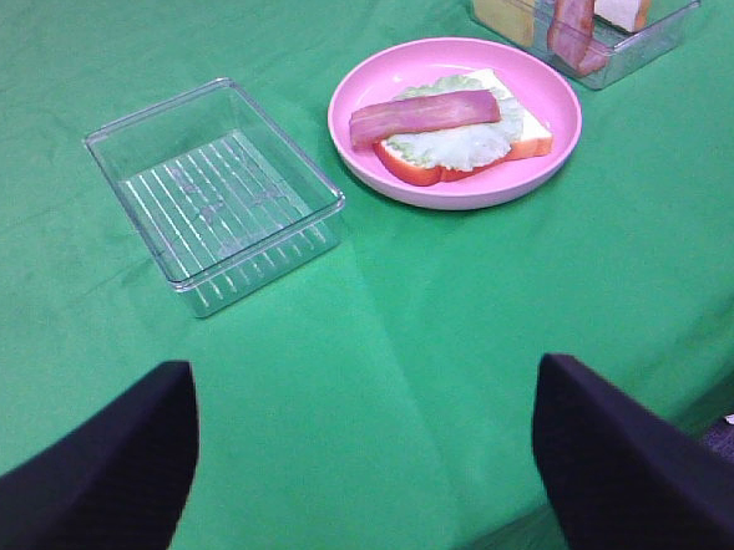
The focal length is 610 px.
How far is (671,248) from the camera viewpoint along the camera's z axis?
1.481ft

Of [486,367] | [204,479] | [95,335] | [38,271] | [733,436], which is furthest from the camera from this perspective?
[733,436]

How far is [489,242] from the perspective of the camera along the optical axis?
18.19 inches

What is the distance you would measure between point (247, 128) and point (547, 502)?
37.6 centimetres

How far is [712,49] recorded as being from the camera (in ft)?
1.958

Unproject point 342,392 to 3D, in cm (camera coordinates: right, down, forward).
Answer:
(-1.6, 7.4, 39.4)

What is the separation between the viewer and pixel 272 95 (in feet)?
1.927

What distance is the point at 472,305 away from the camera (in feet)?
1.408

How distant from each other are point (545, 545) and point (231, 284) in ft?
0.859

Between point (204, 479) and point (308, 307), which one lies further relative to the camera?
point (308, 307)

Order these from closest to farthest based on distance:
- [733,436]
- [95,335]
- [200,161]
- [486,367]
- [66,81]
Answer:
1. [486,367]
2. [95,335]
3. [200,161]
4. [66,81]
5. [733,436]

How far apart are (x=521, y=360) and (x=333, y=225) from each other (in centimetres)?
16.0

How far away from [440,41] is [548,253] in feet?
0.800

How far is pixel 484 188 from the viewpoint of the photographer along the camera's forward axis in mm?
488

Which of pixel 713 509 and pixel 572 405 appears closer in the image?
pixel 713 509

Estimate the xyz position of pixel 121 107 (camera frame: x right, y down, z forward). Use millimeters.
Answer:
(-237, -162, 587)

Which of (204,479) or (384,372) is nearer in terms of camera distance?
(204,479)

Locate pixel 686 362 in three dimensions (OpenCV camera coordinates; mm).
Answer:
(209, 57, 411)

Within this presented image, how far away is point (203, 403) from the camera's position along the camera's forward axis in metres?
0.394

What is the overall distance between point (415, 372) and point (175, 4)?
0.550 meters

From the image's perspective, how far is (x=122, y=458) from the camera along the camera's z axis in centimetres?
8.8

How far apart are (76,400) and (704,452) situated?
39.5 centimetres

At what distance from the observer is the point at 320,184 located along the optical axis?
17.63 inches
